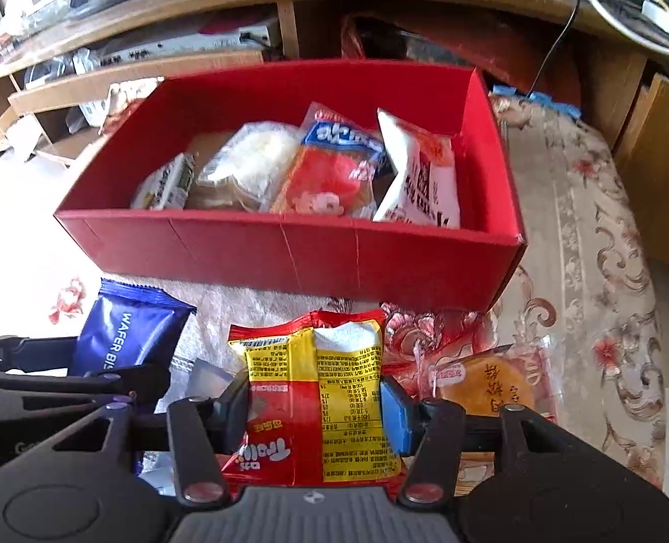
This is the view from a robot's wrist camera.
distance from camera to point 490,396: 16.3 cm
point 198,4 camera depth: 31.1 cm
sensor-to-point 442,290 distance: 19.8 cm
point 124,3 camera distance: 42.5 cm
point 528,45 observed depth: 37.4 cm
point-to-point distance point 124,3–point 198,4: 27.2 cm
depth reading for point 35,293: 24.8 cm
viewer distance to point 550,192: 26.3 cm
